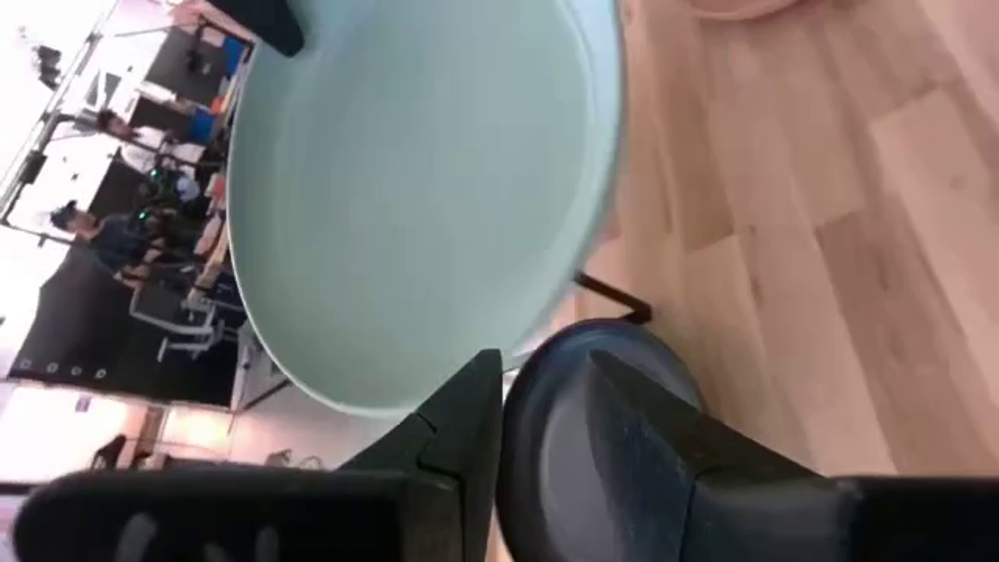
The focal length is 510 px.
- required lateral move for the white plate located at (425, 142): Left
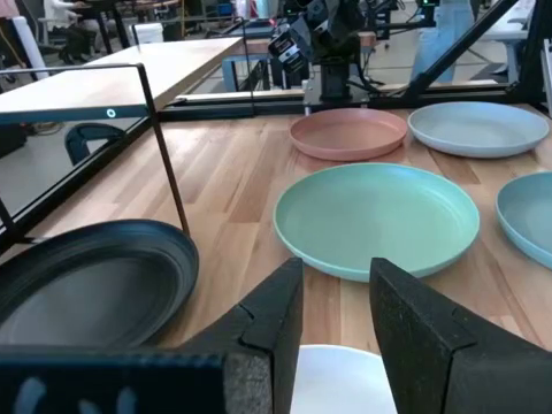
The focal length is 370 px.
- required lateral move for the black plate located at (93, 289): Left
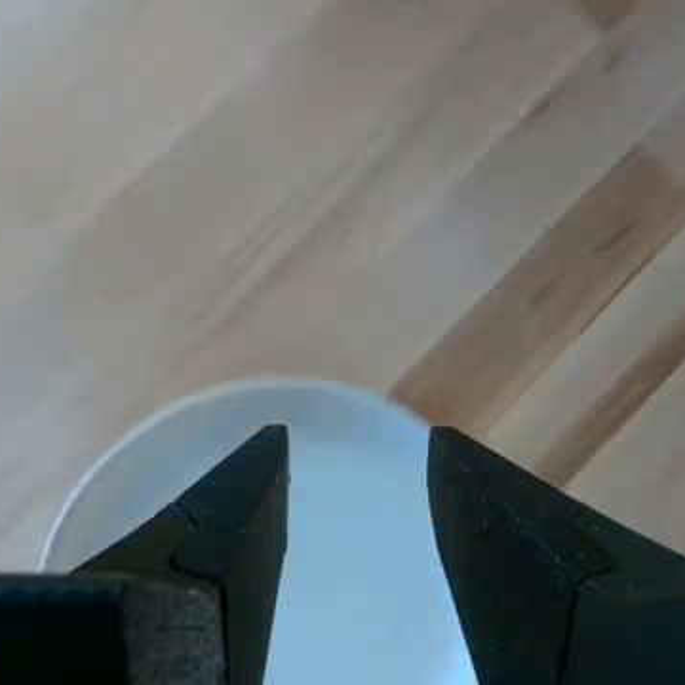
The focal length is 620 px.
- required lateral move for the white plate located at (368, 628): Right
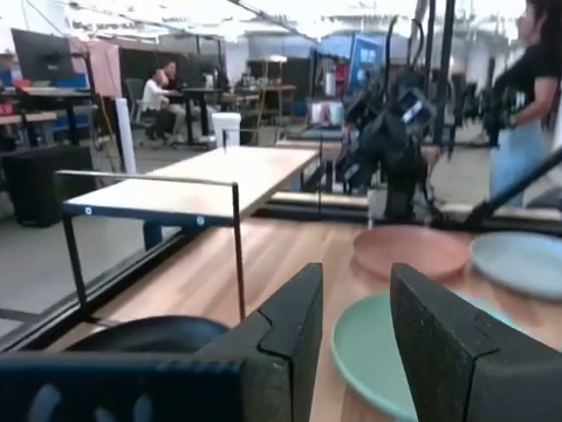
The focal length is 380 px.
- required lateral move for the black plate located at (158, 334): Left
